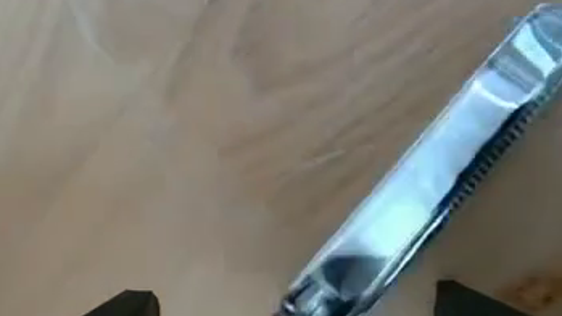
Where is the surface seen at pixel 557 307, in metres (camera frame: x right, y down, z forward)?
(0.055, 0.030, 0.104)

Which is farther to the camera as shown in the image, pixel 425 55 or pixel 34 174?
pixel 34 174

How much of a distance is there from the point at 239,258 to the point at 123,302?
0.036 m

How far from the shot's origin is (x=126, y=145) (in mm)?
122

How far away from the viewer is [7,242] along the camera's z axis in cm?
13.7

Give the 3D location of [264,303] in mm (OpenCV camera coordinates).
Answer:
(-4, 35, 121)

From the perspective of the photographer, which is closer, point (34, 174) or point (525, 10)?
point (525, 10)

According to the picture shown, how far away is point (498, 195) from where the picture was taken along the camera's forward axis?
0.103m

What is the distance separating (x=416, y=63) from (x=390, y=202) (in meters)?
0.027

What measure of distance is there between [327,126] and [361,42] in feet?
0.057

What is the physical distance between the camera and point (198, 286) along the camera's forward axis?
0.125 meters

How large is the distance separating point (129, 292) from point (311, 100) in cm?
5.2

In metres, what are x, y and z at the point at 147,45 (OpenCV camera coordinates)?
(-0.029, -0.024, 0.115)

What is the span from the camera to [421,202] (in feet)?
0.333

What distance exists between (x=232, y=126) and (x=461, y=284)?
5.8 centimetres

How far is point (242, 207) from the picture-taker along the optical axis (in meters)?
0.117

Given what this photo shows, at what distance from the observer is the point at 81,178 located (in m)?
0.127

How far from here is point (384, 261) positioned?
10.5cm

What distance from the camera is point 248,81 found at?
11.1 cm
